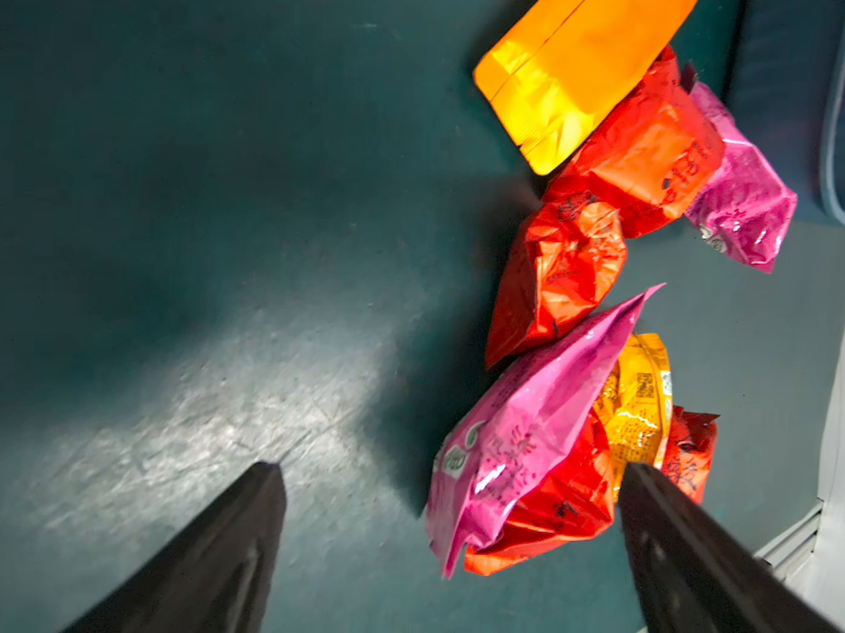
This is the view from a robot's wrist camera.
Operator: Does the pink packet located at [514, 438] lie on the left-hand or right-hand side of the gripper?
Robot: right
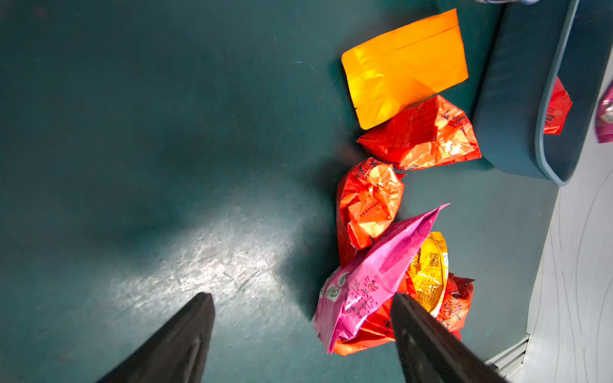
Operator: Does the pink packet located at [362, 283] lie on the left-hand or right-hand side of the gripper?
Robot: right
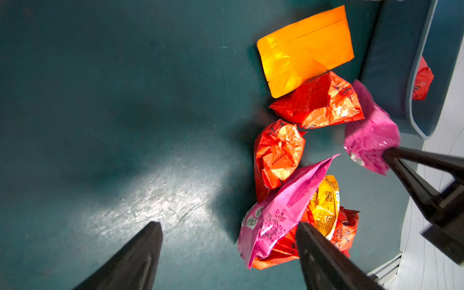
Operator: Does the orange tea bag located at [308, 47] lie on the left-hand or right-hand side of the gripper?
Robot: right
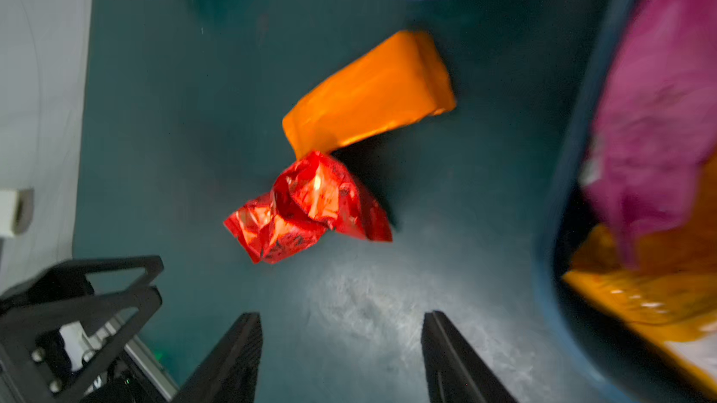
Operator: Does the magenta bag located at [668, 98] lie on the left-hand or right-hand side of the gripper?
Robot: right
